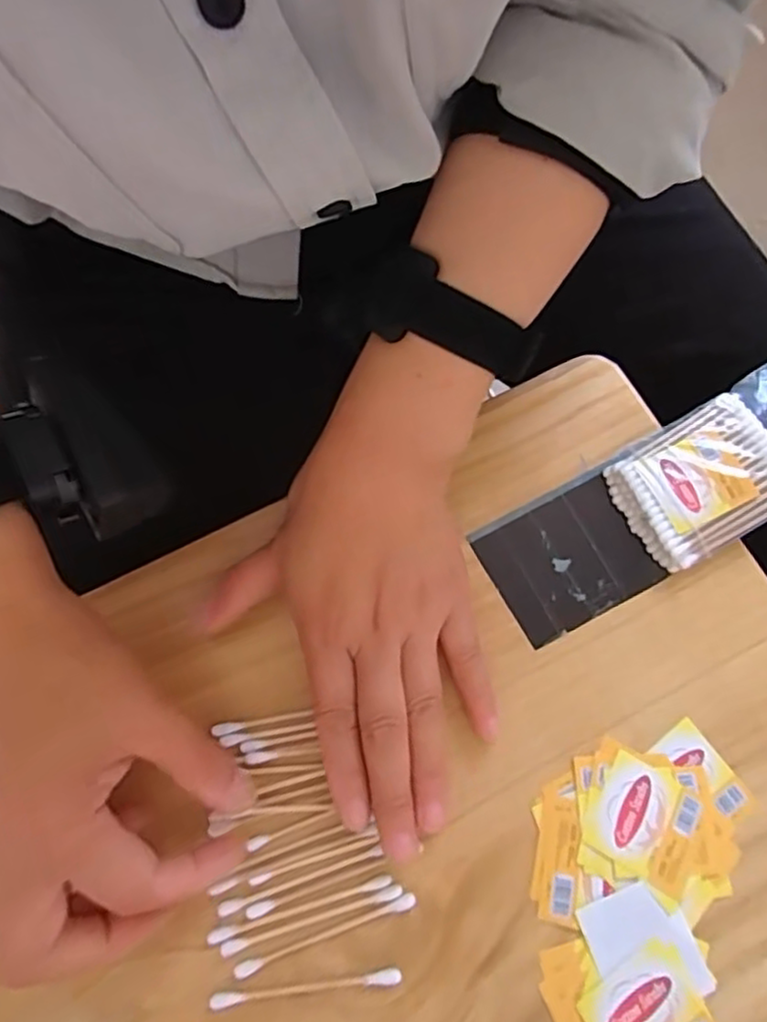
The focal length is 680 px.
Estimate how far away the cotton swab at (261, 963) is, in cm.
26.1
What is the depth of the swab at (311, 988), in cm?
25.6
